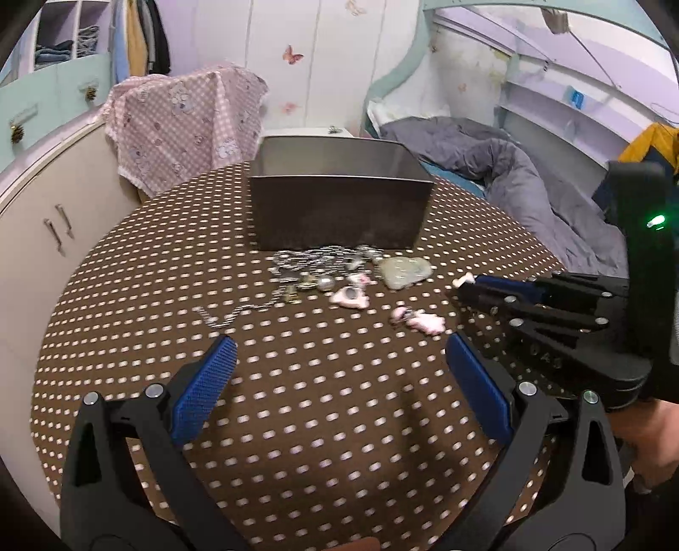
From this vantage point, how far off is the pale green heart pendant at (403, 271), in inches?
approximately 7.8 in
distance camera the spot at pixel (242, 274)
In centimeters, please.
approximately 19.1 cm
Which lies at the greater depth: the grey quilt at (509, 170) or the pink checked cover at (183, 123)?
the grey quilt
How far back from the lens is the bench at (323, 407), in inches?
approximately 5.0 in
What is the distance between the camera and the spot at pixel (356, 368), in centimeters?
approximately 14.7 cm
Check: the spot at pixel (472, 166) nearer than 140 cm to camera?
yes
